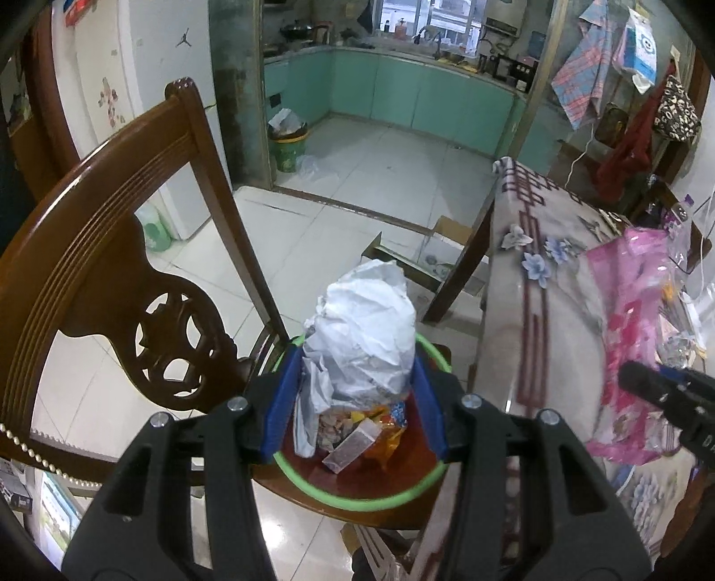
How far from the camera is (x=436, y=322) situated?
1091mm

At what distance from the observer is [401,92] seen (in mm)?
2000

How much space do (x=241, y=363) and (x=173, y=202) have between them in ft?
3.54

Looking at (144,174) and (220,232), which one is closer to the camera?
(144,174)

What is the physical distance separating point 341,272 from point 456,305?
0.53 m

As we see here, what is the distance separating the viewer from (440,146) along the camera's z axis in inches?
84.78

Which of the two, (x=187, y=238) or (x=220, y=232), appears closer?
(x=220, y=232)

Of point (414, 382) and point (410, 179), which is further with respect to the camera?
point (410, 179)

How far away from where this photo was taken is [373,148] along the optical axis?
1977 mm

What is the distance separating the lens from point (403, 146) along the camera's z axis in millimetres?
2049

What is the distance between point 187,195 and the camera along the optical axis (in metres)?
1.16

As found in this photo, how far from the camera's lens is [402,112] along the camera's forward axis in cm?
215.6

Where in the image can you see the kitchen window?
(452, 19)

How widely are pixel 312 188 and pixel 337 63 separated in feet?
4.76

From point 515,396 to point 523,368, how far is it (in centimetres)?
3.6

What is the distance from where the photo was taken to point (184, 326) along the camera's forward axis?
28.7 cm

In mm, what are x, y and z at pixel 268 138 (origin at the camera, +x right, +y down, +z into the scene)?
(-535, -870, 1471)

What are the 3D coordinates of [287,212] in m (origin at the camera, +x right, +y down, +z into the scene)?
(-0.376, -0.373, 1.451)

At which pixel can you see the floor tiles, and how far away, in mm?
[389,178], 1725 mm
